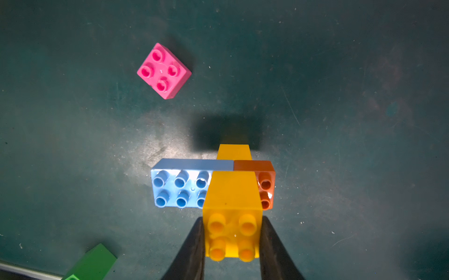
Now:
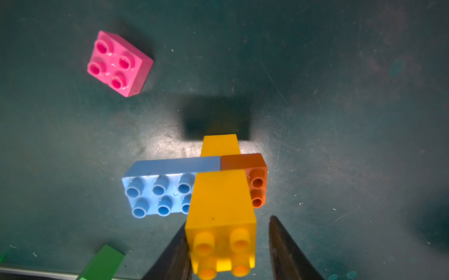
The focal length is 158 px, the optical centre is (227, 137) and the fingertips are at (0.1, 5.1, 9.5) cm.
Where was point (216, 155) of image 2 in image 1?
[230, 159]
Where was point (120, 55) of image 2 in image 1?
[170, 64]
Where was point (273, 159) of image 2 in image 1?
[282, 174]
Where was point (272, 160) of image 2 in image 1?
[280, 175]
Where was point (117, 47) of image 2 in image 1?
[168, 57]
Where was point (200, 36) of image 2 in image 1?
[235, 59]
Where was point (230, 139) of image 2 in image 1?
[243, 148]
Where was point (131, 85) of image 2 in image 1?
[171, 90]
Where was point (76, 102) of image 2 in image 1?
[114, 97]
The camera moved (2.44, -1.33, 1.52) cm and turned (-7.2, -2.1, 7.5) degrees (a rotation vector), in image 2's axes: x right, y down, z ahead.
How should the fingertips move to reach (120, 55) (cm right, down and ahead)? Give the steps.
Match in image 1: (170, 64)
Lens distortion: small
Corrected for the turn = (170, 64) rotated by (7.2, 2.1, -7.5) degrees = (162, 48)
Parallax in x = 162 - 120 = 42 px
Pixels from centre = 162 - 227 = -65 px
Depth = (focal length * move right - pixels from centre * move ahead) / parallax = (158 * 2.44 - (-65) * 1.52) / 42 = (385.52 - (-98.8)) / 42 = 484.32 / 42 = 11.5 cm
Right of the camera ≈ -7.9 cm
Down from the camera ≈ -5.6 cm
Offset = (right, down, depth) - fingertips = (-7.9, -5.6, 11.5) - (0.1, 5.1, 9.5) = (-8.0, -10.7, 2.0) cm
Between the fingers? no
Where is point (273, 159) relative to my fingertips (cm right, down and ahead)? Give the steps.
Match in image 1: (282, 174)
Lens distortion: small
Corrected for the turn = (282, 174) rotated by (7.2, 2.1, -7.5) degrees = (291, 146)
Parallax in x = 291 - 273 = 18 px
Pixels from centre = 291 - 227 = 64 px
Depth = (focal length * move right - pixels from centre * move ahead) / parallax = (158 * 2.44 - 64 * 1.52) / 18 = (385.52 - 97.28) / 18 = 288.24 / 18 = 16.0 cm
Right of the camera ≈ 4.7 cm
Down from the camera ≈ 2.0 cm
Offset = (right, down, depth) - fingertips = (4.7, 2.0, 16.0) - (0.1, 5.1, 9.5) = (4.6, -3.1, 6.5) cm
Between the fingers? no
